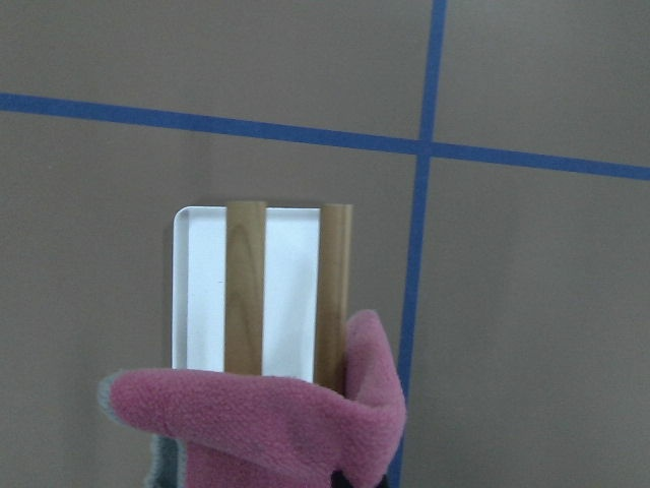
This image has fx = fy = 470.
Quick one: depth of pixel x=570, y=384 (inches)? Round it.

Its depth is about 14in.

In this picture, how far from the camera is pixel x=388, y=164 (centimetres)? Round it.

Approximately 32cm.

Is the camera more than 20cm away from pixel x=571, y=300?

Yes.

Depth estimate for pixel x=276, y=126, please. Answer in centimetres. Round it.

Maybe 30cm.

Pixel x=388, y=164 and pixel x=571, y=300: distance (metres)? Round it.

Straight line: 0.18m.

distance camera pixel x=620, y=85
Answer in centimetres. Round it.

Close to 35cm.

